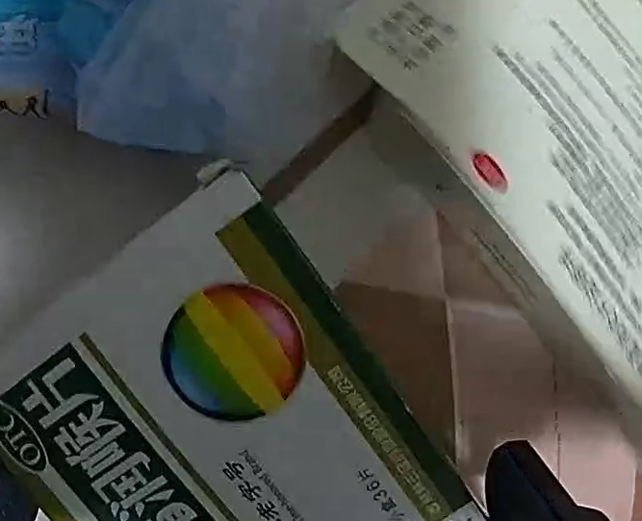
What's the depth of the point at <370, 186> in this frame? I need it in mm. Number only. 113
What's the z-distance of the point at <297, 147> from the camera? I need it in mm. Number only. 111
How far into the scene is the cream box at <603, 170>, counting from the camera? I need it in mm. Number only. 100
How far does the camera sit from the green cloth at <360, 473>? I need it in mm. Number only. No green cloth visible
